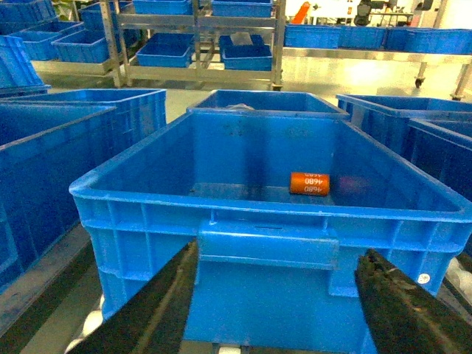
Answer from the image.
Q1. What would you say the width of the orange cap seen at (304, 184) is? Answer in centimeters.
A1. Probably around 4.2 cm.

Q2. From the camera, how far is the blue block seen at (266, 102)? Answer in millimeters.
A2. I'd estimate 1043 mm.

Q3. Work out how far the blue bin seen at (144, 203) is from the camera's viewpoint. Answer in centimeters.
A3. The camera is 21.9 cm from the blue bin seen at (144, 203).

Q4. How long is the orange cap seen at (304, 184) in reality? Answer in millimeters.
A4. Around 77 mm, longest side.

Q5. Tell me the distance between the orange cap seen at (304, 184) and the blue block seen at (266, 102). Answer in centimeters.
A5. 52.8 cm

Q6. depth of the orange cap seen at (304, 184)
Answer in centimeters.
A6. Estimated at 60.0 cm.

